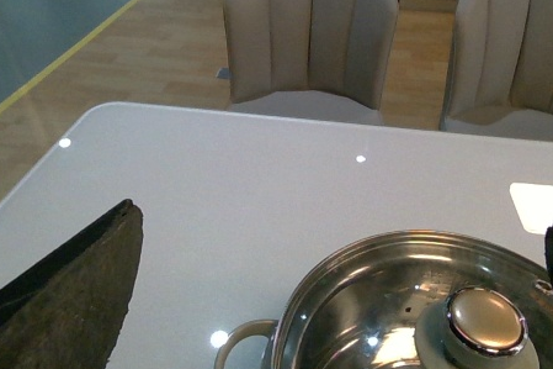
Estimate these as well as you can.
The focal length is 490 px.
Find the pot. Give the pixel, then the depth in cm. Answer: (317, 289), 36.1 cm
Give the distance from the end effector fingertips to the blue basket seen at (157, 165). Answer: The camera can't see the blue basket from here.
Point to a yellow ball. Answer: I don't see the yellow ball anywhere in the frame.
